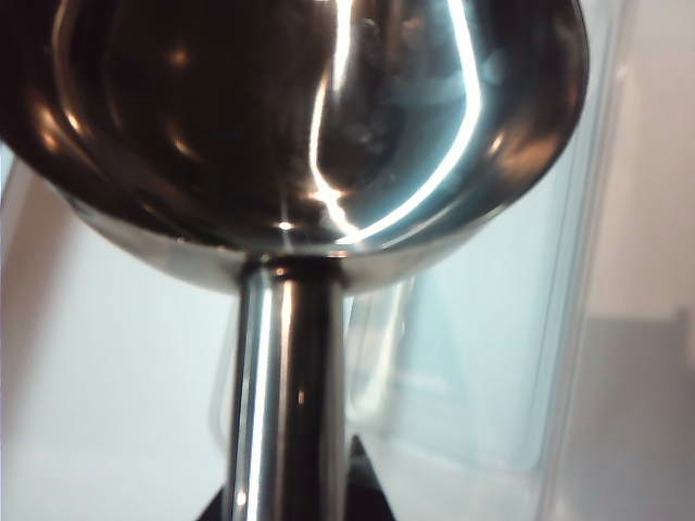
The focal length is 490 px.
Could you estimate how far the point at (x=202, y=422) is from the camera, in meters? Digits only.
0.320
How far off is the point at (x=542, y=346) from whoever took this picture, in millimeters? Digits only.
258
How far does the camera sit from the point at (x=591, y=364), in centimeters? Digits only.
24.8
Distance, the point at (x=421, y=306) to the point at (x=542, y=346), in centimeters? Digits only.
6.8
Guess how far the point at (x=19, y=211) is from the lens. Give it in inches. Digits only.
17.1
